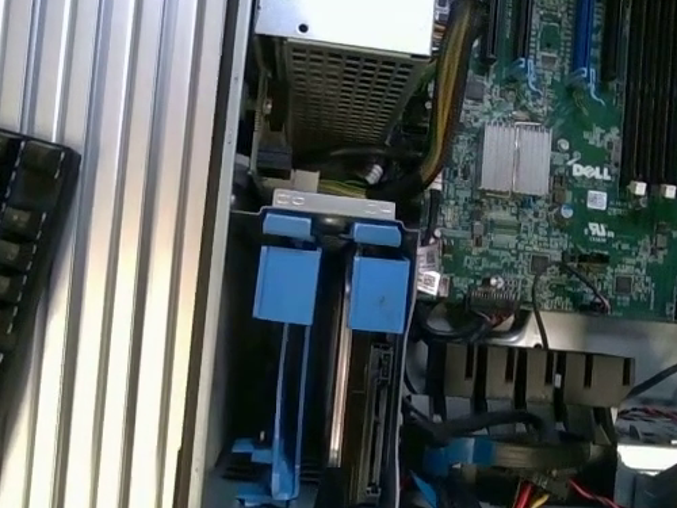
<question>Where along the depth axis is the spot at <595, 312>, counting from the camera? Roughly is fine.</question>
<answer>33 centimeters</answer>
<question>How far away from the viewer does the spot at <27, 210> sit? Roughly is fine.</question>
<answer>31 centimeters</answer>
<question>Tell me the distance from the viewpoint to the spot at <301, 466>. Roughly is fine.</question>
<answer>22 centimeters</answer>
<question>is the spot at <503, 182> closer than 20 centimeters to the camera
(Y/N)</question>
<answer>N</answer>
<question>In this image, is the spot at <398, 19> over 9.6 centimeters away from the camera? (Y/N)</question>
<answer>Y</answer>
